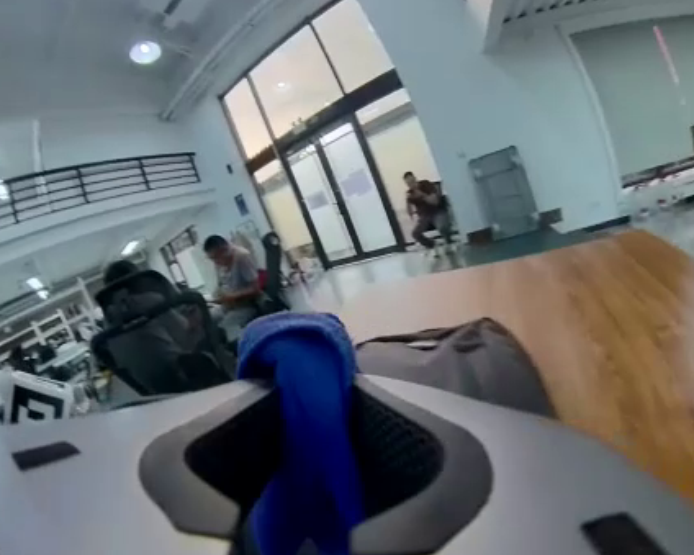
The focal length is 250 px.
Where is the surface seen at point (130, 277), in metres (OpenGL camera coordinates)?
(-0.770, -0.016, -0.691)

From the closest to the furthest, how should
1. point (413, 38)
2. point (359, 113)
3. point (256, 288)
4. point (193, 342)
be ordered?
point (193, 342), point (256, 288), point (413, 38), point (359, 113)

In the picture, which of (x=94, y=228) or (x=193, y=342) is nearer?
(x=193, y=342)

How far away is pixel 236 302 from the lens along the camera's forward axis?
77.70 inches

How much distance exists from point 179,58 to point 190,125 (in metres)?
1.658

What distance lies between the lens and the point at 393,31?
259.6 centimetres

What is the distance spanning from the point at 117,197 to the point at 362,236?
4731mm

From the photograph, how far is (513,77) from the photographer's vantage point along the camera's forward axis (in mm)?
2321

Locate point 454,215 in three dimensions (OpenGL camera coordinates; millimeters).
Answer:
(1559, 869, -3408)

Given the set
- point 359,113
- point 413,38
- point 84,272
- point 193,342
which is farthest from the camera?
point 84,272

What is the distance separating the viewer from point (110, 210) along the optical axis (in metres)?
3.157

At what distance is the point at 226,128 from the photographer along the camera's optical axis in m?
4.428

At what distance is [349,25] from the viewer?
2.922m

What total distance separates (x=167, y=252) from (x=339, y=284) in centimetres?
600.6

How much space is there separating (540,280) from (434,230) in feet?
9.472

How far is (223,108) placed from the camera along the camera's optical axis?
14.566ft

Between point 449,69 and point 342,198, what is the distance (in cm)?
267.4

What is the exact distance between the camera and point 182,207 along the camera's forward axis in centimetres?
448.9

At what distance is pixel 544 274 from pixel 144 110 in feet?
23.295

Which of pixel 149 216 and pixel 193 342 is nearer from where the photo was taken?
pixel 193 342

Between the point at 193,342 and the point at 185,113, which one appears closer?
the point at 193,342

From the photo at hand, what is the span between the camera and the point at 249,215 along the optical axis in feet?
16.113

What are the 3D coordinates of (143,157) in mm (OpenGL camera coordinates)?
(-4370, 2546, -3904)
